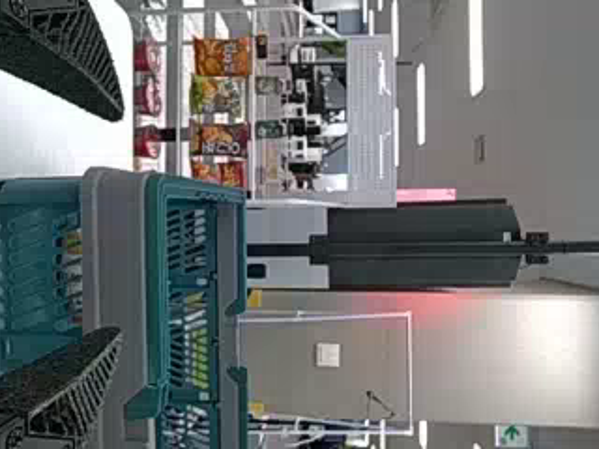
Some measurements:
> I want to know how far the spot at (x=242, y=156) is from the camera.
163.5 cm
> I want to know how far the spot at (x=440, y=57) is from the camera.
527.0 cm
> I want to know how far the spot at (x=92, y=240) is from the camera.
28.6 cm
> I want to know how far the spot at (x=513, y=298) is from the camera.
218.8 cm
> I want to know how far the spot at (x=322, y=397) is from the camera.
225.5 cm
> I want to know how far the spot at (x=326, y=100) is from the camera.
729.3 cm
